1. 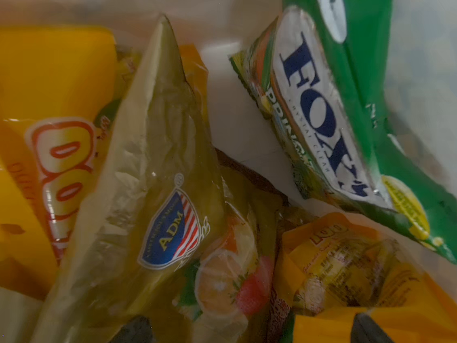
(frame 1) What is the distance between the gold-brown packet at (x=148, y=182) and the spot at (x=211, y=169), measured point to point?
around 4.2 centimeters

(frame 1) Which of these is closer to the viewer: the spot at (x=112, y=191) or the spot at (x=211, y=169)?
the spot at (x=112, y=191)

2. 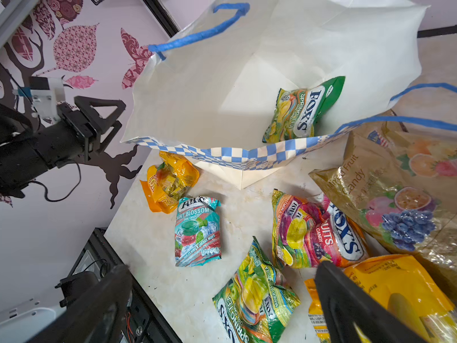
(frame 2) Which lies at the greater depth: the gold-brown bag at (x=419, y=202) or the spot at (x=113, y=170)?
the spot at (x=113, y=170)

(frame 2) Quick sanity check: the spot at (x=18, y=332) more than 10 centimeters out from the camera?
yes

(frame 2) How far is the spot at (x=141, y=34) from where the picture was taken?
around 64.8 centimeters

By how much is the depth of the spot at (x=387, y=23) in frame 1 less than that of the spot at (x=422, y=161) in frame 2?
17.4 centimeters

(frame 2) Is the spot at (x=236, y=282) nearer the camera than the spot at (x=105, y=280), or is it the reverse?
the spot at (x=105, y=280)

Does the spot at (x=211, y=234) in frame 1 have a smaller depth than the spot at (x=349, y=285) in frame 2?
no

